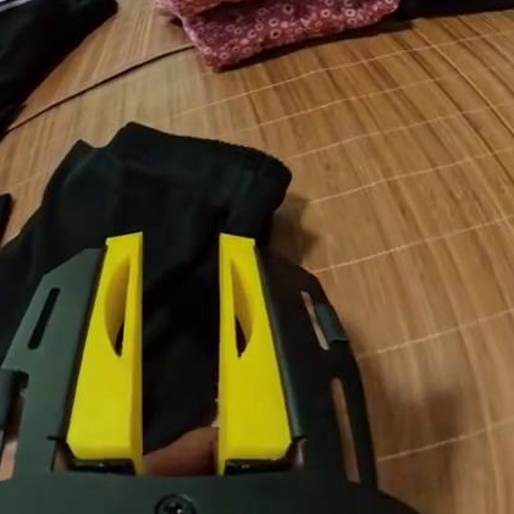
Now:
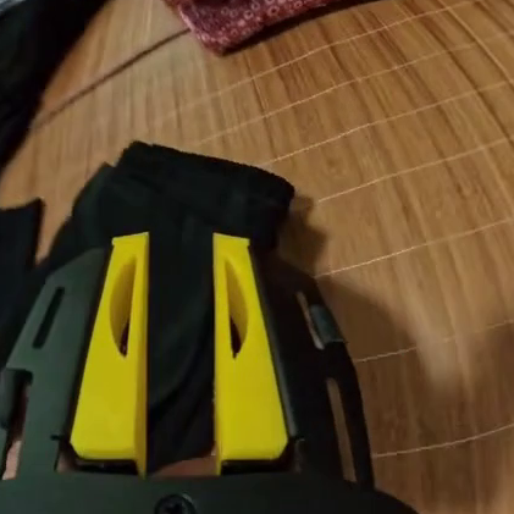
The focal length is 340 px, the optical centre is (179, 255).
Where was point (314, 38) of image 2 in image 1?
[310, 62]
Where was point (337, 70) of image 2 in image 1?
[332, 89]
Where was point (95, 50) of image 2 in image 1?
[88, 62]
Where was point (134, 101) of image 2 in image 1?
[125, 108]
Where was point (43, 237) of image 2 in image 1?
[9, 231]
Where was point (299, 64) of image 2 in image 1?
[296, 83]
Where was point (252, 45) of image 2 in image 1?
[249, 65]
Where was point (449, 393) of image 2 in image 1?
[454, 385]
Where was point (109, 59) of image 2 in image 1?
[102, 69]
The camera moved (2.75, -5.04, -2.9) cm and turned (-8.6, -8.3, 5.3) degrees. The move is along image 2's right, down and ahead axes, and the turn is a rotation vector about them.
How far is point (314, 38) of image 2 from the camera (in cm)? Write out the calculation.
Same point in image 1: (310, 62)
Lens distortion: too large to triangulate
Depth ≈ 31.9 cm
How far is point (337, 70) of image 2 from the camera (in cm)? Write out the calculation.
Same point in image 1: (332, 89)
Lens distortion: too large to triangulate
Depth ≈ 29.3 cm
